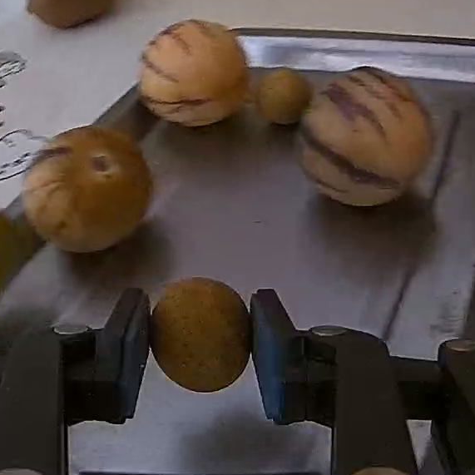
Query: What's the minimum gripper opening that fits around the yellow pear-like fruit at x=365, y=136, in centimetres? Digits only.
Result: 4.8
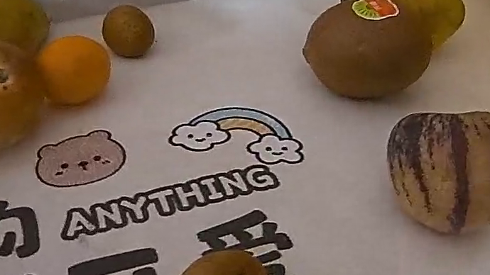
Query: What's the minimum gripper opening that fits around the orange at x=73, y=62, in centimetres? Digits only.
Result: 3.1
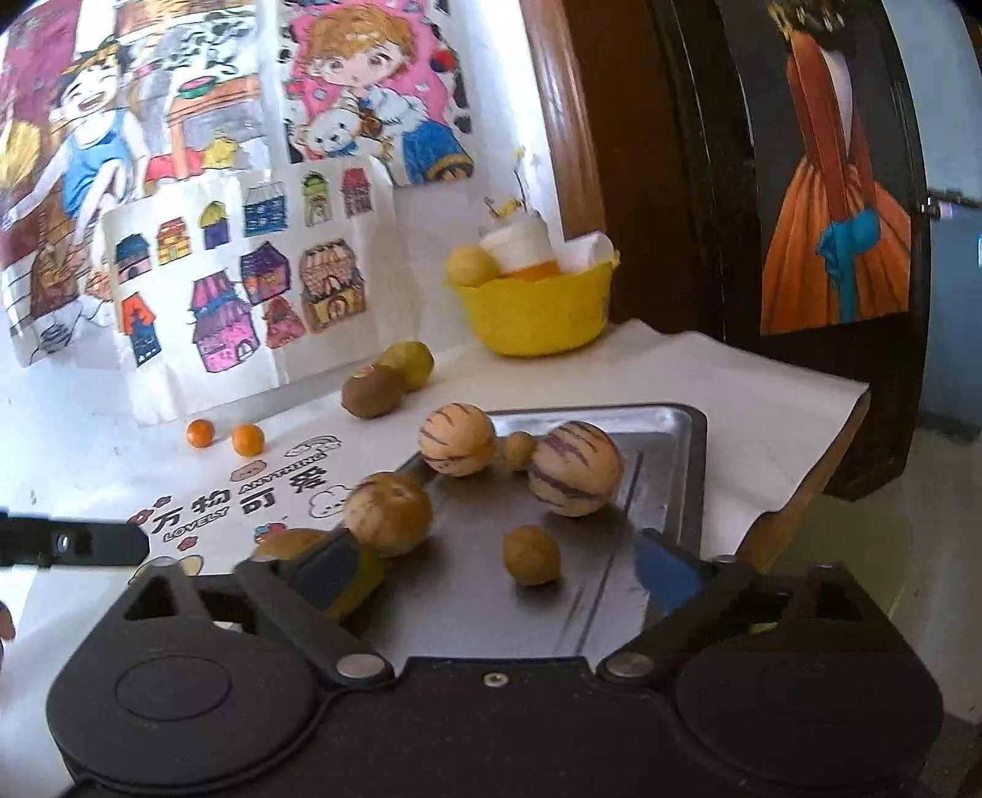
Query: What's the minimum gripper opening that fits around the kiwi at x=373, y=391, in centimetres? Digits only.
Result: 6.7
